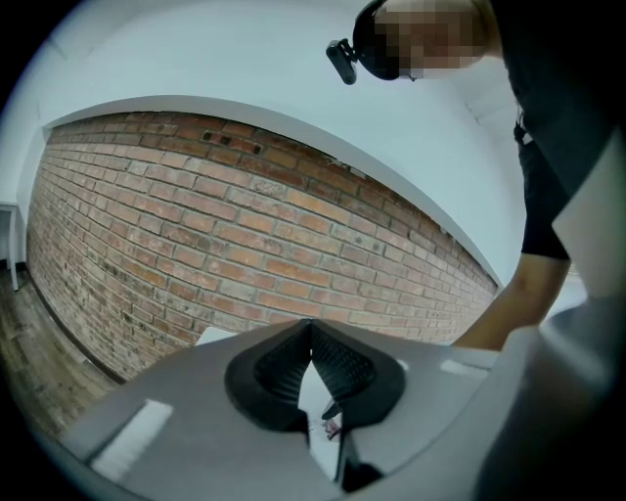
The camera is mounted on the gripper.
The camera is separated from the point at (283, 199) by 36.5 cm.
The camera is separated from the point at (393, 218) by 46.3 cm.
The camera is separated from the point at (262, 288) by 37.0 cm.
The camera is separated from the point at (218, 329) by 34.6 cm.
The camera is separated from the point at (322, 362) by 9.1 cm.
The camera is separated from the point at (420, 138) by 35.6 cm.
